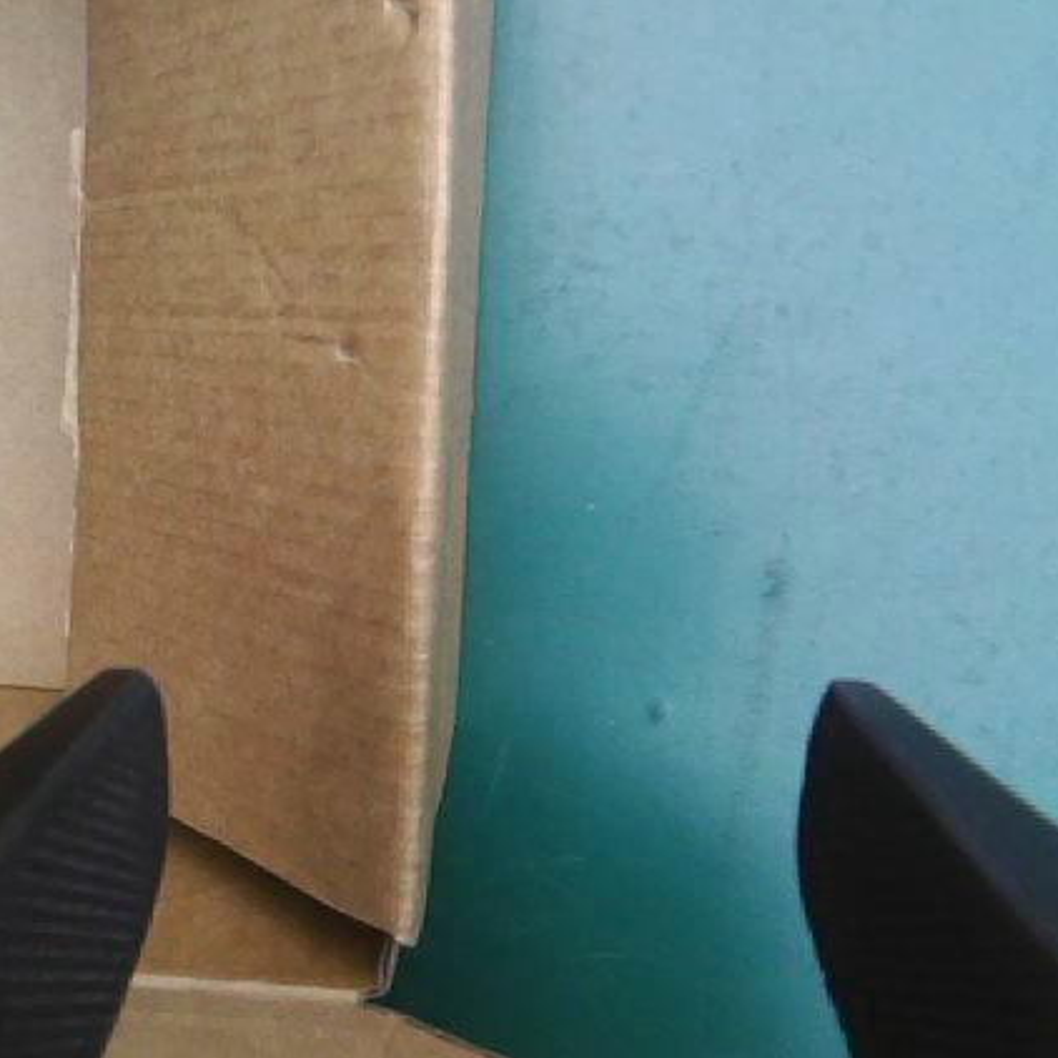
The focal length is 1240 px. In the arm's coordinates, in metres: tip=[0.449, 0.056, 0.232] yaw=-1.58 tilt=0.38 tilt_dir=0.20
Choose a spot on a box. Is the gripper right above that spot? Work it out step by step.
Box: pixel (36, 465)
Where the gripper would land: (531, 594)
Offset right in the image ≈ -0.108 m
Offset up in the image ≈ 0.027 m
Image right, in the arm's axes = (cos(yaw), sin(yaw)) = (cos(-1.58), sin(-1.58)) = (-0.009, -1.000)
Image up, in the arm's axes = (-sin(yaw), cos(yaw)) = (1.000, -0.009)
Move = offset right × image right + offset up × image up = -0.108 × (-0.009, -1.000) + 0.027 × (1.000, -0.009) = (0.028, 0.108) m
Goal = tip + move = (0.449, 0.056) + (0.028, 0.108) = (0.477, 0.164) m
Distance to move = √(0.028² + 0.108²) = 0.112 m
Lined up (within 0.02 m)? 0.112 ≥ 0.02, so no
